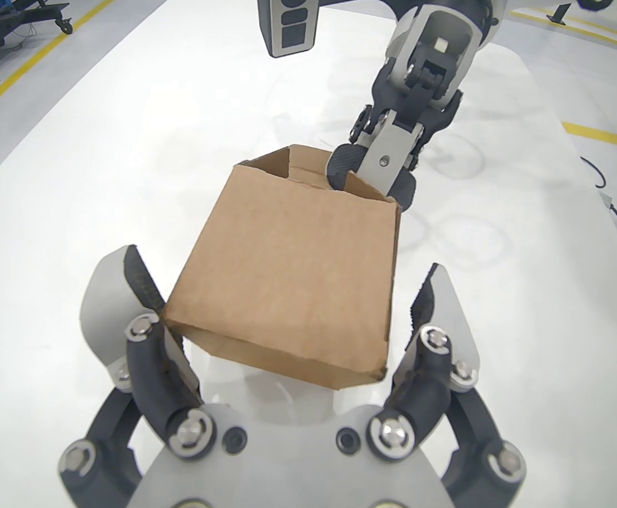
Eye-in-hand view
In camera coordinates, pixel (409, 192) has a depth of seventeen centimetres.
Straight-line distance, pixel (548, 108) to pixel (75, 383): fifty-seven centimetres.
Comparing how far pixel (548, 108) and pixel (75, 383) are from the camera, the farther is pixel (548, 108).
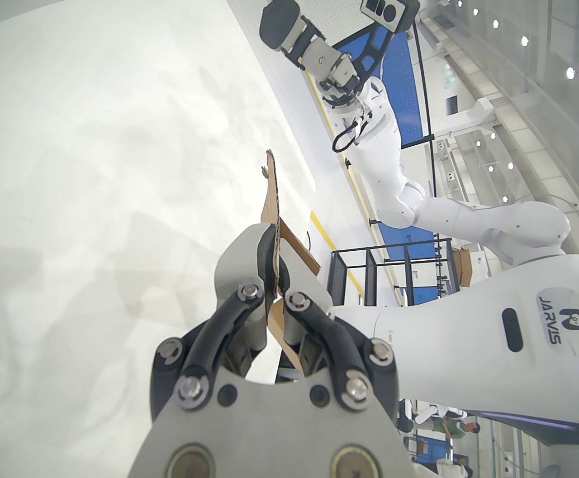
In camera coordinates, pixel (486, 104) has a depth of three hundred eighty-five centimetres.
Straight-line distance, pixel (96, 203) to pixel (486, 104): six hundred twenty-three centimetres.
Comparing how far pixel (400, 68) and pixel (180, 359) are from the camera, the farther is pixel (400, 68).
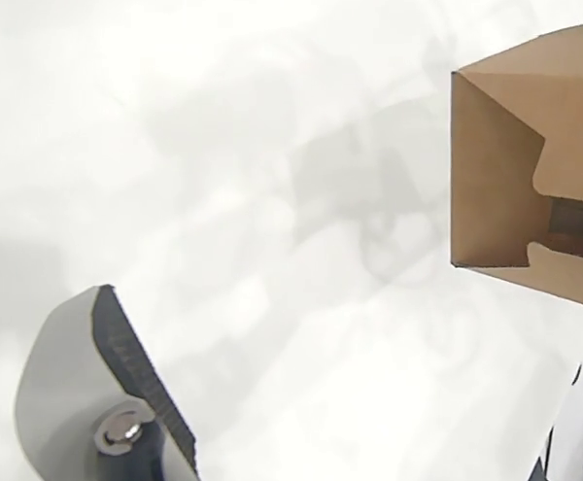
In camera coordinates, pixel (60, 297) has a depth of twenty centimetres.
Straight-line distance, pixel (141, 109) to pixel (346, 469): twenty-three centimetres.
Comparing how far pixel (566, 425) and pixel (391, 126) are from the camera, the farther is pixel (566, 425).
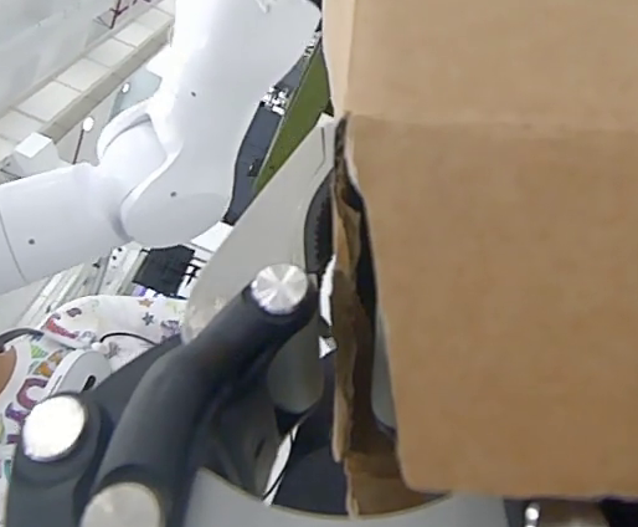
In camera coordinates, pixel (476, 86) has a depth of seven centimetres.
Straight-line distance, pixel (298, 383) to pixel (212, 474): two centimetres.
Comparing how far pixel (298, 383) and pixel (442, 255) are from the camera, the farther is pixel (298, 383).
